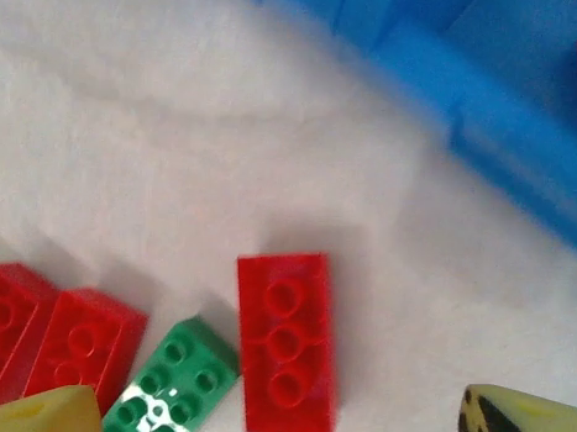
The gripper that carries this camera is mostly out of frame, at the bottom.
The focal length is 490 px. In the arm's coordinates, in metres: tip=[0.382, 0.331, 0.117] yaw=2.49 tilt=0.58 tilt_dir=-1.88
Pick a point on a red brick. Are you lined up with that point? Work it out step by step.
Red brick: pixel (287, 343)
Where the gripper would land: (326, 346)
Gap right in the image ≈ -0.014 m
Gap up in the image ≈ 0.000 m
Image right, in the arm's axes = (cos(yaw), sin(yaw)) = (cos(2.49), sin(2.49)) = (-0.795, 0.606)
Image up, in the arm's axes = (-sin(yaw), cos(yaw)) = (-0.606, -0.795)
Move = gap right · image right + gap up · image up = -0.014 · (-0.795, 0.606) + 0.000 · (-0.606, -0.795) = (0.011, -0.008) m
Target = tip + move = (0.382, 0.331) + (0.011, -0.008) = (0.393, 0.323) m
Length of the move = √(0.011² + (-0.008)²) = 0.014 m
Lined up (within 0.02 m)? 0.014 < 0.02, so yes
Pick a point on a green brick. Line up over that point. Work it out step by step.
Green brick: pixel (169, 400)
Where the gripper would land: (326, 346)
Gap right in the image ≈ -0.062 m
Gap up in the image ≈ -0.023 m
Image right, in the arm's axes = (cos(yaw), sin(yaw)) = (cos(2.49), sin(2.49)) = (-0.795, 0.606)
Image up, in the arm's axes = (-sin(yaw), cos(yaw)) = (-0.606, -0.795)
Move = gap right · image right + gap up · image up = -0.062 · (-0.795, 0.606) + (-0.023) · (-0.606, -0.795) = (0.063, -0.019) m
Target = tip + move = (0.382, 0.331) + (0.063, -0.019) = (0.445, 0.312) m
Length of the move = √(0.063² + (-0.019)²) = 0.066 m
Lined up to begin with (within 0.02 m)? 0.066 ≥ 0.02, so no
